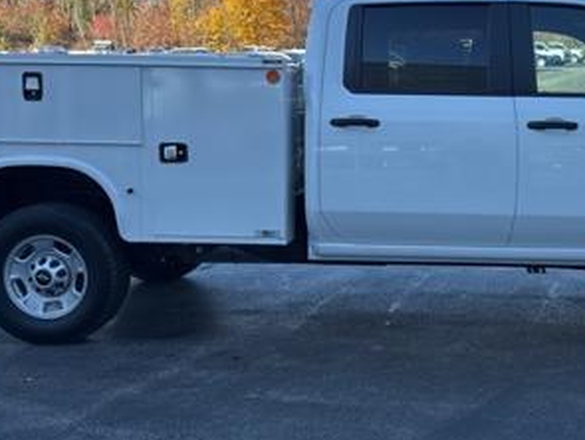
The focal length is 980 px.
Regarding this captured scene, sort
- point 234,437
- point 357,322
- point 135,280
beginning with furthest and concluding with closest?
point 135,280 → point 357,322 → point 234,437

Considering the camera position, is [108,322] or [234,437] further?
[108,322]

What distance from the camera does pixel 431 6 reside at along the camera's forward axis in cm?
573

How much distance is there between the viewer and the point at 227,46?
47.7m

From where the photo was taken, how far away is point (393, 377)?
5.52 metres

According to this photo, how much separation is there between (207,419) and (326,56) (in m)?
2.21

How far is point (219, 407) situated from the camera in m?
5.17

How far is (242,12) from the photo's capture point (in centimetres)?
4711

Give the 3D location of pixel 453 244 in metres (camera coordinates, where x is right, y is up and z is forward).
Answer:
(0.96, -0.15, 5.77)

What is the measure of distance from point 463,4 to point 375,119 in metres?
0.87

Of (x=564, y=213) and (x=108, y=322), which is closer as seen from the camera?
(x=564, y=213)

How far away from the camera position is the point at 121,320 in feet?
23.1

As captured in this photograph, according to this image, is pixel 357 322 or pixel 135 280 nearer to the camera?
pixel 357 322

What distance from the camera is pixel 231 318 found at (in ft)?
23.1

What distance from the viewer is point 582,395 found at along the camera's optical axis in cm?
505

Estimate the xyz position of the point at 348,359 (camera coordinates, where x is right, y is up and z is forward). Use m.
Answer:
(0.34, -0.84, 5.91)

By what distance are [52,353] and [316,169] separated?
6.63 ft

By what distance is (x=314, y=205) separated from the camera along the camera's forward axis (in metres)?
5.83

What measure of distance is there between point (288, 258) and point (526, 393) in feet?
5.76

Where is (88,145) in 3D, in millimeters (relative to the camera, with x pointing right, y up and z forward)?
(-1204, 446, 6020)

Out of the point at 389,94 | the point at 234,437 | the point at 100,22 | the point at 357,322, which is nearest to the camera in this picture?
the point at 234,437

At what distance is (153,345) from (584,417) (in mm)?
2842

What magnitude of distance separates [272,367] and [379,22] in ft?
7.00
